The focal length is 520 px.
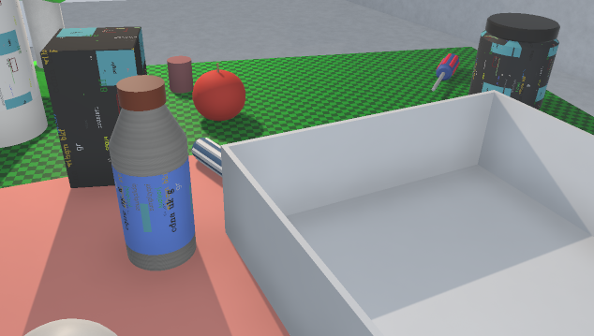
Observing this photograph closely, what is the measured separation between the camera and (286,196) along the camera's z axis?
0.425 meters

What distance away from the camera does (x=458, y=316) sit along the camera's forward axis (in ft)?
1.127

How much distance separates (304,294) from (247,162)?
131 millimetres

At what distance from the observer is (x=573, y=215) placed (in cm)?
43.5

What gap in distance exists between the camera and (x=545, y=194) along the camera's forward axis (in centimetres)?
45.6

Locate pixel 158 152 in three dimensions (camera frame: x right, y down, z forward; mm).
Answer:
(-89, -10, 332)

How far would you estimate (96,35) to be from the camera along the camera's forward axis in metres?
0.445

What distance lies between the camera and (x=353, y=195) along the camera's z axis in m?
0.461

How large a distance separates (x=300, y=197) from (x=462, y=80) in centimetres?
40.3

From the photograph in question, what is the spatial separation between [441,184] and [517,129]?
0.266ft

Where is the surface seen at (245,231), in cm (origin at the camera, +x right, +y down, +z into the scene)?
(-3.6, 4.5, 36.7)

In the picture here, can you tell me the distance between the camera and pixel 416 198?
18.25 inches

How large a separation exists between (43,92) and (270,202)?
1.488ft

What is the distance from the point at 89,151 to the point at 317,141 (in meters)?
0.202

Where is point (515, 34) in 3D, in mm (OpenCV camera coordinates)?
(242, -148, 584)

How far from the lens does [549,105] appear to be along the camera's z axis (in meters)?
0.664

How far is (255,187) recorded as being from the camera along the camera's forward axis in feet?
1.084
